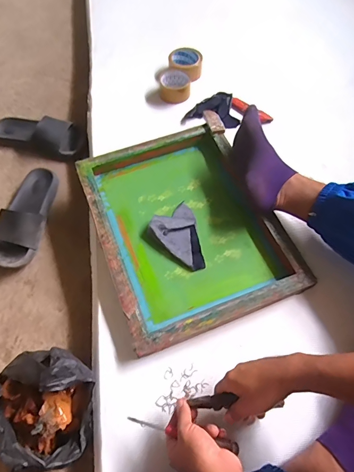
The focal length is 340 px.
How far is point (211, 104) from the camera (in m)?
0.902
